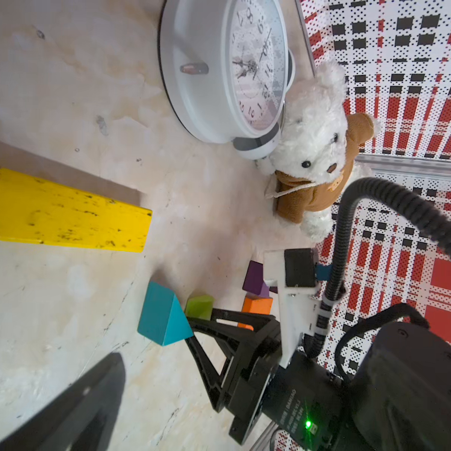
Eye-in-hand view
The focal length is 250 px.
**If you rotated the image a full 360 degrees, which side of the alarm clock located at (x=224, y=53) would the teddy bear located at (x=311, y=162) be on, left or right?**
right

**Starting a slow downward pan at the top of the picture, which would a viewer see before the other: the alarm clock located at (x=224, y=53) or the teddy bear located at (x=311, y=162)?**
the alarm clock

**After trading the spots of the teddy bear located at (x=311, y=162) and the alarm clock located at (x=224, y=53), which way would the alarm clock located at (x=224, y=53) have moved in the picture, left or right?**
right

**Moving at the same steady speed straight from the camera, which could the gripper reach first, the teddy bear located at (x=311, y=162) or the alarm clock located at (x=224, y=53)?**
the alarm clock

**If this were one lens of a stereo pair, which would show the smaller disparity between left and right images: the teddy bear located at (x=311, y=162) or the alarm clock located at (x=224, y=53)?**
the teddy bear

